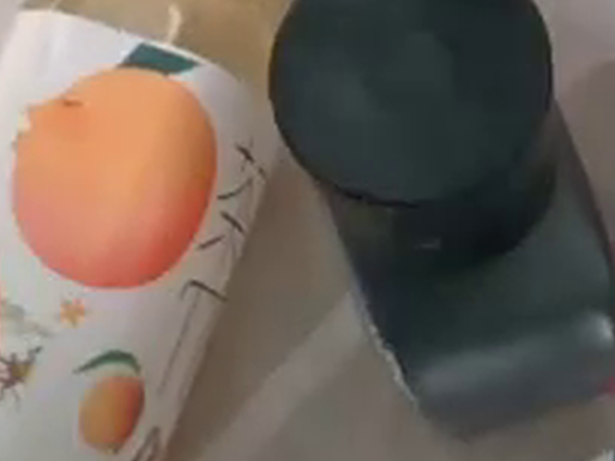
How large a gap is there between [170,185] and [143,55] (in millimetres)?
27

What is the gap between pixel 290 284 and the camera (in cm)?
21.6

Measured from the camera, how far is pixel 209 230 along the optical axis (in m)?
0.19

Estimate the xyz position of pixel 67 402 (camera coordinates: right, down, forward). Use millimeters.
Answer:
(-43, 31, 182)

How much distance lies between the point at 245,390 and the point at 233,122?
5.8 cm

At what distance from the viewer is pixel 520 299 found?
5.08 inches

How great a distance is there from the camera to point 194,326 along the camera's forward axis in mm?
196

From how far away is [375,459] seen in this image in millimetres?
212

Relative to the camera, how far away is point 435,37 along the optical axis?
3.92 inches

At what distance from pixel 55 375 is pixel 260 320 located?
0.05 meters

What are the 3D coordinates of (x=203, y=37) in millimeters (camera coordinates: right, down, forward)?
(-21, -39, 194)

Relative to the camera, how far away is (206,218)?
19.3cm

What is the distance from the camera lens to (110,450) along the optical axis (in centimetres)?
18.6

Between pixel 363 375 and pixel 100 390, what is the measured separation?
61 millimetres

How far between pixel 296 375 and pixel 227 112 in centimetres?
6.0

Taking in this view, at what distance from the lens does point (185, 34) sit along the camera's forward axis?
19.4 centimetres

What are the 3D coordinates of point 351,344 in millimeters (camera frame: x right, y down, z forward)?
(10, 24, 220)
